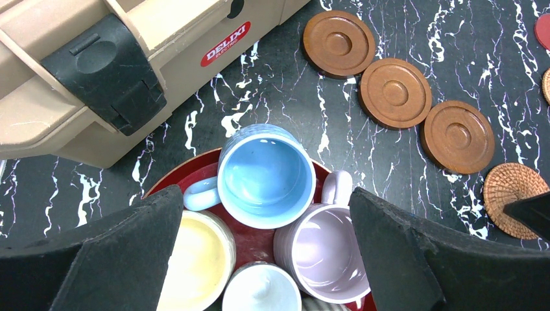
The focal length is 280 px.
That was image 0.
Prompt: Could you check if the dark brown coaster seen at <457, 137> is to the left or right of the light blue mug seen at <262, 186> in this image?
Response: right

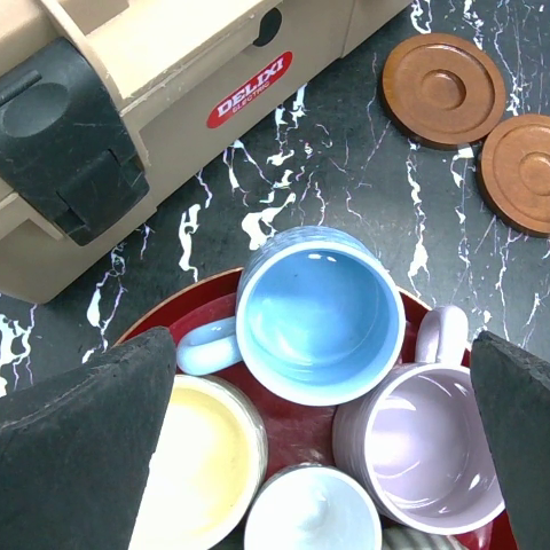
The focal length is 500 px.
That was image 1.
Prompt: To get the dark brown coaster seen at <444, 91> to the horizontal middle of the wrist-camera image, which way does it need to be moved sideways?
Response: left

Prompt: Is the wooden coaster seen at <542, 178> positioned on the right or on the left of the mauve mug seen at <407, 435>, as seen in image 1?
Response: right

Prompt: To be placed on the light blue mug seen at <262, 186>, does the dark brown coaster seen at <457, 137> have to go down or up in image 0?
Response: down

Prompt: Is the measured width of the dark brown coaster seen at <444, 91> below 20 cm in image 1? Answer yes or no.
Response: yes

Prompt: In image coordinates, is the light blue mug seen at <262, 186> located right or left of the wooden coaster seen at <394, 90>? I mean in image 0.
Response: left

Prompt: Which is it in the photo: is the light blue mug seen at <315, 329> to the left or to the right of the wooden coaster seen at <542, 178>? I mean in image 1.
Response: left

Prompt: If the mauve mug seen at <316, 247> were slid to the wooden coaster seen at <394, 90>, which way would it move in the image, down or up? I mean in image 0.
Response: up

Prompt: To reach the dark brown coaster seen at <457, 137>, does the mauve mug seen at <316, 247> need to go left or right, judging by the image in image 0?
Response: right

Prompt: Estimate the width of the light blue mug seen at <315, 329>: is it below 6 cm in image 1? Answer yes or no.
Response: no

